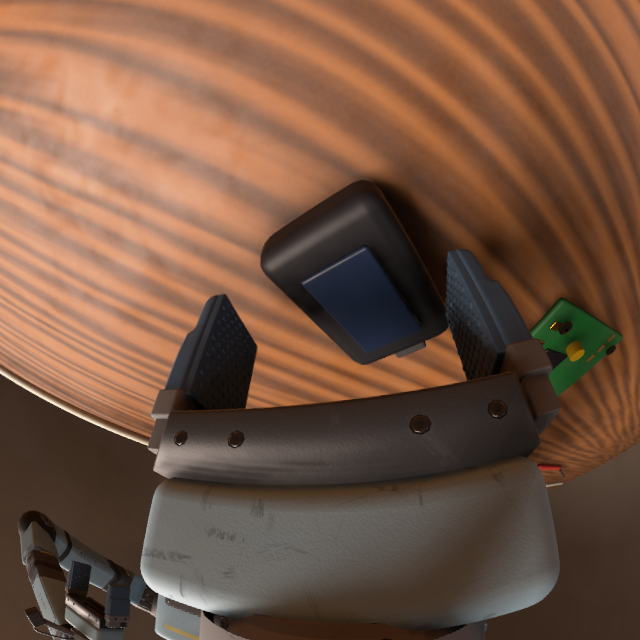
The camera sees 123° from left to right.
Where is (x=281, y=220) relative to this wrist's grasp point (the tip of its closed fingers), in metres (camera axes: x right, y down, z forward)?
(-0.027, -0.039, 0.001)

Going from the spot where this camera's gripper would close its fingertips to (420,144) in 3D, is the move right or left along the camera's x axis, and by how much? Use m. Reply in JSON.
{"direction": "right", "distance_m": 0.032}

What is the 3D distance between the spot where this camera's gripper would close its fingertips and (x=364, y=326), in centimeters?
1.7

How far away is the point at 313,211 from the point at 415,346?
9.8cm

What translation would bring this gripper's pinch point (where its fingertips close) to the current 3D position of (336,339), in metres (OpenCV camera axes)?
(-0.001, 0.017, 0.020)

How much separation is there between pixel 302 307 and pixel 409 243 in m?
0.055

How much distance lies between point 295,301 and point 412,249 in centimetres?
5.6

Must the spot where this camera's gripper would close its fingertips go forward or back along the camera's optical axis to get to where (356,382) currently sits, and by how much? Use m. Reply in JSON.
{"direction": "forward", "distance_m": 0.093}

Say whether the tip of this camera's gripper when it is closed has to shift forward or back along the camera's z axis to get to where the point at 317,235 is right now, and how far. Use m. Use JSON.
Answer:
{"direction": "back", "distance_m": 0.021}

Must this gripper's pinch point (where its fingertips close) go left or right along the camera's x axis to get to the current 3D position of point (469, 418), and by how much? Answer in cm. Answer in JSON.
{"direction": "right", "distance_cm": 2.3}

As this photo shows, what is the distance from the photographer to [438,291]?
14.7 centimetres

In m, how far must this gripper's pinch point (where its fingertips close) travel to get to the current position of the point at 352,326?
0.014

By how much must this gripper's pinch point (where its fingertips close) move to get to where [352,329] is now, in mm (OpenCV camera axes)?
(6, 11, 9)

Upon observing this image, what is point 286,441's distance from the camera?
0.209 ft

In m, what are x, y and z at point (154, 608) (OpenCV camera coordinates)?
(-0.459, 0.799, 0.452)

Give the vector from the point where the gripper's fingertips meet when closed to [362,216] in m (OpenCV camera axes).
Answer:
(0.006, -0.030, -0.028)

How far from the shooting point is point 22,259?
0.460 feet

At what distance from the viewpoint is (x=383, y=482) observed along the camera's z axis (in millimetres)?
54

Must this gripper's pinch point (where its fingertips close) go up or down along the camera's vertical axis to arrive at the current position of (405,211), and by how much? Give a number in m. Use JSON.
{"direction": "up", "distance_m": 0.042}

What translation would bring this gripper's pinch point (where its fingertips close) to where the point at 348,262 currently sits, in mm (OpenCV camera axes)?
(2, -15, -18)
